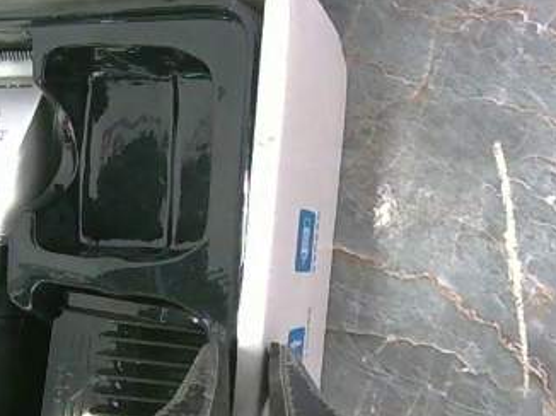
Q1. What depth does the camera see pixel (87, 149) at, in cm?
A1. 18.0 centimetres

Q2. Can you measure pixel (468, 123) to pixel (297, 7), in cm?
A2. 6.7 centimetres

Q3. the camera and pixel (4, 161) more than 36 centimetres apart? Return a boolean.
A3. False

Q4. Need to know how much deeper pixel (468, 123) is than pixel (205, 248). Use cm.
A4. 3.8 centimetres

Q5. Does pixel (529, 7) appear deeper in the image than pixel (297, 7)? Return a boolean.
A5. True

